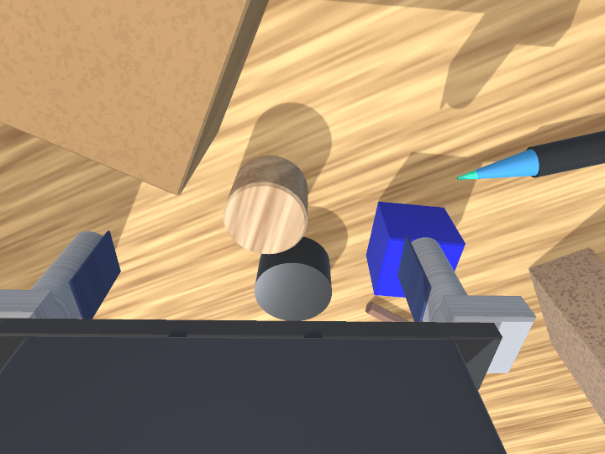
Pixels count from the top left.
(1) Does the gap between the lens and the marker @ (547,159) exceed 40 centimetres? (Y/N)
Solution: N.
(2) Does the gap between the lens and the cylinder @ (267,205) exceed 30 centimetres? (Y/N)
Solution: N.
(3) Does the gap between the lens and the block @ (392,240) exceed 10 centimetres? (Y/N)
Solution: Y.
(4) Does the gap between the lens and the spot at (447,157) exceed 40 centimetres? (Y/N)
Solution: N.
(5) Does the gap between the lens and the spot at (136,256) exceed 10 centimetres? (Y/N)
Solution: Y.
